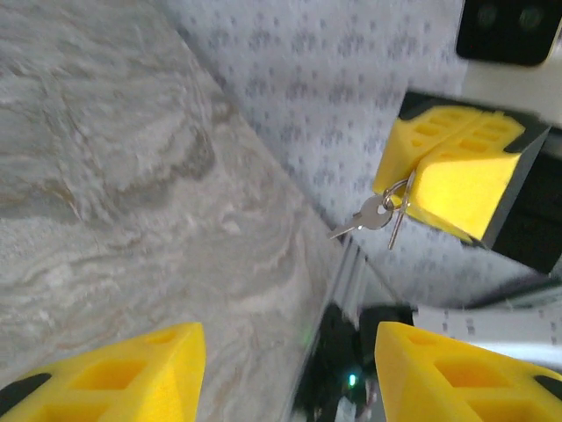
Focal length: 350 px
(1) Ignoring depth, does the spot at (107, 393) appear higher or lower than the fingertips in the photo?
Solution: lower
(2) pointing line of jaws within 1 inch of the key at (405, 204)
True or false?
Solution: false
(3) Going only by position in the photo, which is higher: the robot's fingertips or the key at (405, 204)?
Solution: the key at (405, 204)
